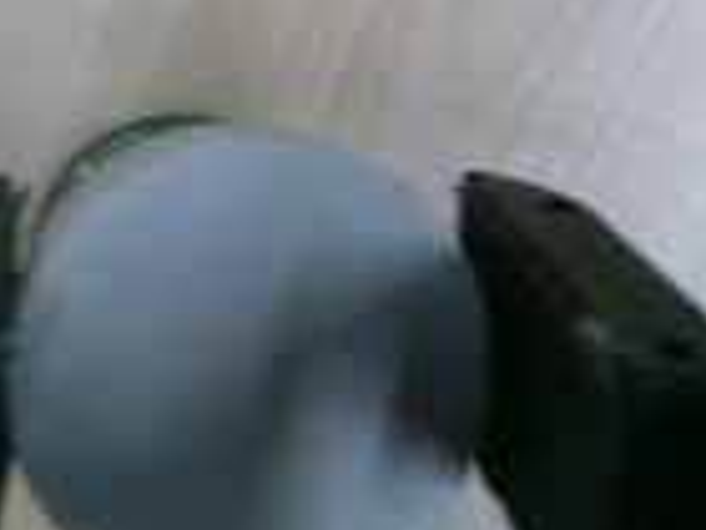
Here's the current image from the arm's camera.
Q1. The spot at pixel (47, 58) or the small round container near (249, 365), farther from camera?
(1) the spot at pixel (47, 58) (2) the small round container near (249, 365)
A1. (1)

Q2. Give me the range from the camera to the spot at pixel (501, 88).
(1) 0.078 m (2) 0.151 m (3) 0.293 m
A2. (2)

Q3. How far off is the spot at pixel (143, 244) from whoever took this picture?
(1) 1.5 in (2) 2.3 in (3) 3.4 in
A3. (3)

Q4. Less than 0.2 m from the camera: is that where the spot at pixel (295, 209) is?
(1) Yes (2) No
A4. (1)

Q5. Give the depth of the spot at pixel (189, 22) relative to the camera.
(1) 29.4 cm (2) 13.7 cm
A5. (2)

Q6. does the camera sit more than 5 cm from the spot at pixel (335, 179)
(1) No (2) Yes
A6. (2)

